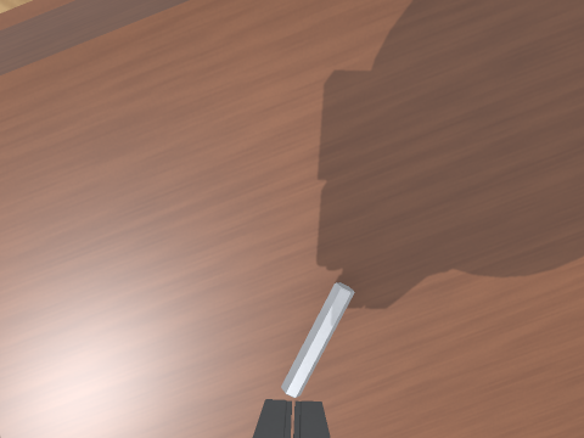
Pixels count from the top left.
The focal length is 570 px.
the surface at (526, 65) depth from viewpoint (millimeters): 162
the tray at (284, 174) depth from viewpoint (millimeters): 168
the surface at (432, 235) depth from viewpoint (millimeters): 172
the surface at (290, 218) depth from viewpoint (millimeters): 170
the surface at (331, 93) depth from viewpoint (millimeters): 164
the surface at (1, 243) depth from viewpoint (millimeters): 171
